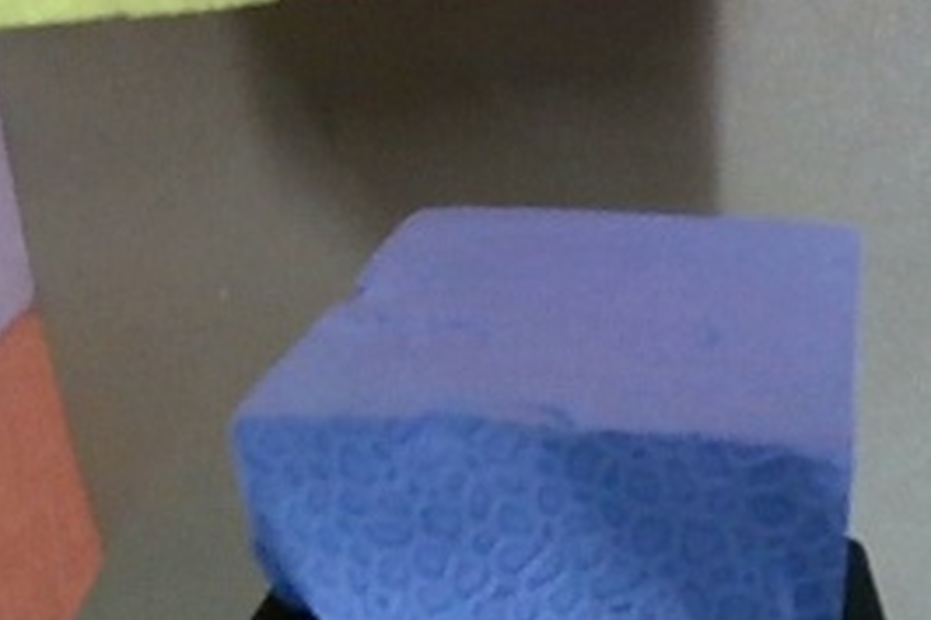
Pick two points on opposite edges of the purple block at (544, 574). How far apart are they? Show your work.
Actual size ~ 5.6 cm
Opposite edges: (259, 556), (842, 594)
Size in the image = sqrt((842 - 259)**2 + (594 - 556)**2) = 584 px
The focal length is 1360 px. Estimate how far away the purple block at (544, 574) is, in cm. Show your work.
Depth = focal length * actual size / size in the image = 1360 * 5.6 / 584 = 13.0 cm
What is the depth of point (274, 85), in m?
0.234
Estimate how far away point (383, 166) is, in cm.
23.9
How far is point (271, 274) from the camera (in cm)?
24.7
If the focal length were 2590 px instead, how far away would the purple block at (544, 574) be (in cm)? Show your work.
Depth = focal length * actual size / size in the image = 2590 * 5.6 / 584 = 24.8 cm
